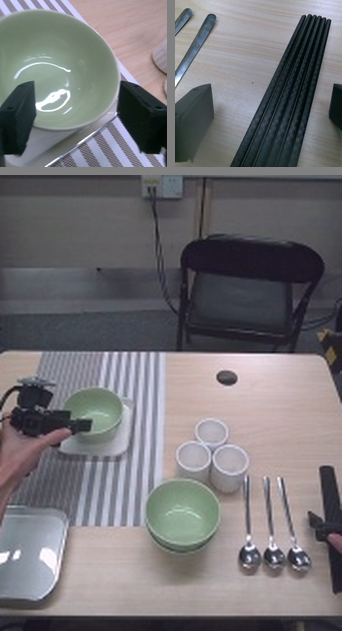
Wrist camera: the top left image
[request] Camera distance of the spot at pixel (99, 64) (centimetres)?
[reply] It's about 17.3 cm away.
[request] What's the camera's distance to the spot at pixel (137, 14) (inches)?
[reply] Estimated at 14.3 in.
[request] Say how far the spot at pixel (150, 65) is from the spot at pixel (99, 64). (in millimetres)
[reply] That's roughly 154 mm.
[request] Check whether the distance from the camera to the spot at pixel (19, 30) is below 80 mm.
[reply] no
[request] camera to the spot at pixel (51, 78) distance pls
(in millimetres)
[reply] It's 183 mm away.
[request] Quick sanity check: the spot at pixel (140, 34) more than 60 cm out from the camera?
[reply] no
